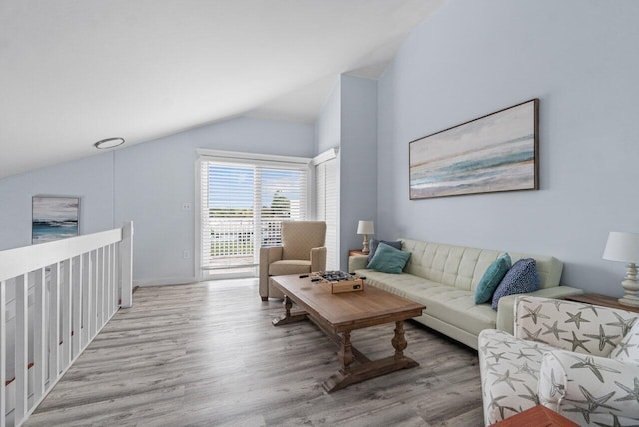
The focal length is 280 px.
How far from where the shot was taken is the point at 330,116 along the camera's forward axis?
4.75 meters

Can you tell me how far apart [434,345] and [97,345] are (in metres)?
2.83

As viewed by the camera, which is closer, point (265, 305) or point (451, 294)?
point (451, 294)

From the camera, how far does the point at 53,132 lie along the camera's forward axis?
2699mm

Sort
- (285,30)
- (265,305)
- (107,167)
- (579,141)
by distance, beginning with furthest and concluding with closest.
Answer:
(107,167) → (265,305) → (285,30) → (579,141)

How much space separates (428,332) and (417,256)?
0.99 meters

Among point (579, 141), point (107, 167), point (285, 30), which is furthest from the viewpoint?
point (107, 167)

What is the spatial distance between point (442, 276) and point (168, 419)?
8.79 feet

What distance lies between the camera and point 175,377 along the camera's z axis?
6.31 feet

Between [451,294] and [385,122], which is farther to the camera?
[385,122]

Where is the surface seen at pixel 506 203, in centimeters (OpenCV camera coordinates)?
(179, -10, 272)

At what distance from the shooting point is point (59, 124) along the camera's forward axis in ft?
8.47

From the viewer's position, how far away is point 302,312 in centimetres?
304

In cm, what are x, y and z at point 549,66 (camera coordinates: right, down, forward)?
(192, -123, 238)

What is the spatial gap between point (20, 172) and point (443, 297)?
17.0 feet

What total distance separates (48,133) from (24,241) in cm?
207

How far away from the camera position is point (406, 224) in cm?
400

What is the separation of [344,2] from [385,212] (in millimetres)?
2732

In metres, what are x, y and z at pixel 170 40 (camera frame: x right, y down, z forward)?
(-1.11, -1.28, 2.12)

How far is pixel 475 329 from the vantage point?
2.13 m

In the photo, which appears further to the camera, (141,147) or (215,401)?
(141,147)

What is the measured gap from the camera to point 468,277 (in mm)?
2805

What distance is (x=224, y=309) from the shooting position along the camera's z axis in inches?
130
